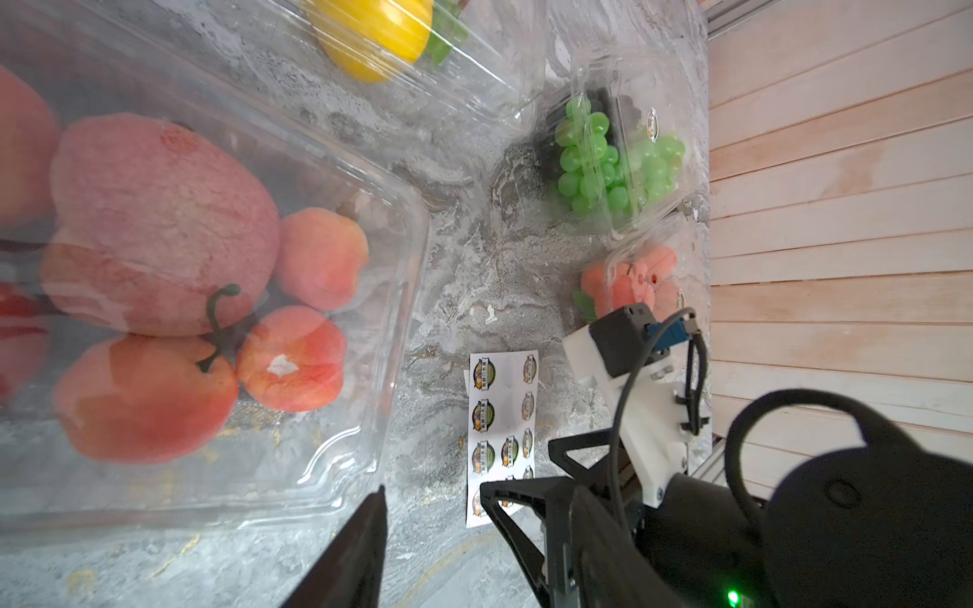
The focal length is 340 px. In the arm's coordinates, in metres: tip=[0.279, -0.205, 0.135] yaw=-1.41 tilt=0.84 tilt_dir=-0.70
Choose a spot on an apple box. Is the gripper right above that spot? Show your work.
Apple box: pixel (211, 264)
Spot straight below the gripper: (334, 416)
Offset right in the picture ≈ -0.057 m
Offset up in the picture ≈ 0.065 m
Picture right, in the arm's axes = (cos(yaw), sin(yaw)) = (cos(-1.41), sin(-1.41)) = (0.160, -0.987)
Picture up, in the arm's axes = (-sin(yaw), cos(yaw)) = (0.987, 0.160)
Move = offset right · picture right + offset up · picture up = -0.057 · (0.160, -0.987) + 0.065 · (0.987, 0.160) = (0.055, 0.067) m
Target = tip + move = (0.279, -0.205) + (0.055, 0.067) = (0.334, -0.138) m
Length of the move = √(0.055² + 0.067²) = 0.087 m
Lined up (within 0.02 m)? 0.087 ≥ 0.02, so no
